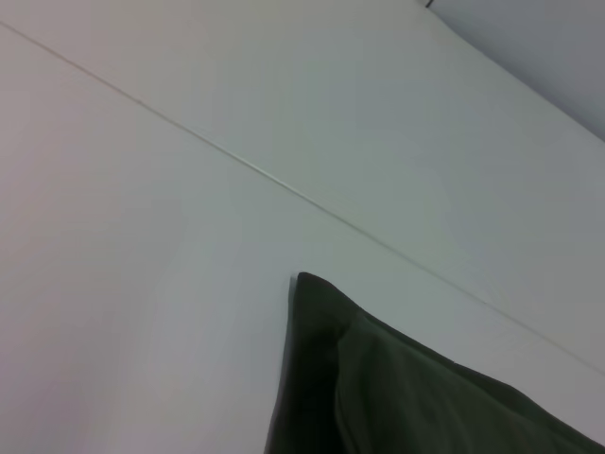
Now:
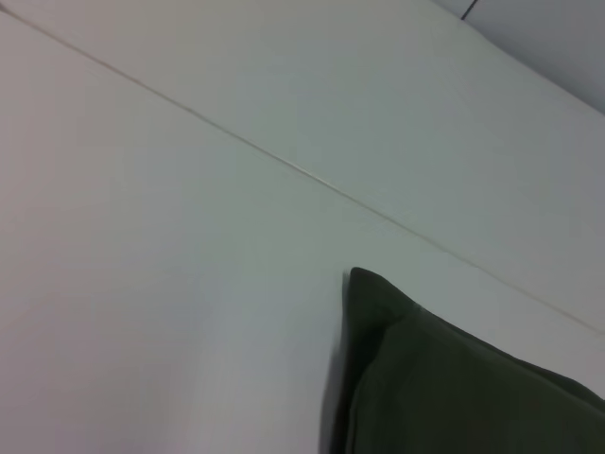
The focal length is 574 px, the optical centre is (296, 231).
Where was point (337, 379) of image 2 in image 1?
[278, 387]
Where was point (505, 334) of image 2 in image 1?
[447, 335]
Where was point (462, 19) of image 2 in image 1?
[427, 7]
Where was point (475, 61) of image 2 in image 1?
[436, 52]
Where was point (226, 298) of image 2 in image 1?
[169, 306]
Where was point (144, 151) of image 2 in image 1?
[89, 150]
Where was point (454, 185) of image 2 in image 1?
[407, 183]
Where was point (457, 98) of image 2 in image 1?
[416, 92]
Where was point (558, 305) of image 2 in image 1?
[500, 304]
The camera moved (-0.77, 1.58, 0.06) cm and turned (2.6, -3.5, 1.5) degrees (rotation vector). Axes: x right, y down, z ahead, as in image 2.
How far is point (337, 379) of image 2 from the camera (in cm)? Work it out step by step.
In image 1: (278, 387)
Lens distortion: small
With the camera's turn undone = (278, 387) rotated by (-2.6, 3.5, -1.5) degrees = (318, 415)
Disparity in y = 415 - 379 = 36 px
Pixels from centre = 415 - 231 = 184 px
Depth = (focal length · move down - pixels from centre · move ahead) / disparity = (574 · 1.58 - 184 · 0.06) / 36 = (906.92 - 11.04) / 36 = 895.88 / 36 = 24.9 cm
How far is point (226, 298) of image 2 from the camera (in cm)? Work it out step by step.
In image 1: (169, 306)
Lens distortion: small
With the camera's turn undone = (169, 306) rotated by (-2.6, 3.5, -1.5) degrees = (207, 334)
Disparity in y = 334 - 298 = 36 px
Pixels from centre = 334 - 231 = 103 px
Depth = (focal length · move down - pixels from centre · move ahead) / disparity = (574 · 1.58 - 103 · 0.06) / 36 = (906.92 - 6.18) / 36 = 900.74 / 36 = 25.0 cm
